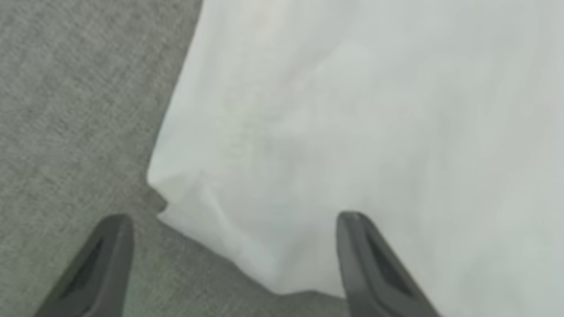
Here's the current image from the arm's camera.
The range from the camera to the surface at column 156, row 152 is 11.1 cm.
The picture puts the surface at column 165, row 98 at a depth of 11.1 cm.
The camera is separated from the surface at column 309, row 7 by 11.4 cm.
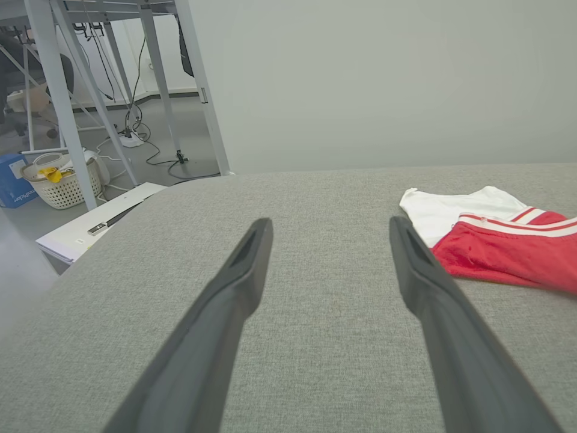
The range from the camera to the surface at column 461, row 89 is 52.4 cm.
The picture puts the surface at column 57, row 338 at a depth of 25.1 cm.
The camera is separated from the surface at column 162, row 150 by 161.1 cm.
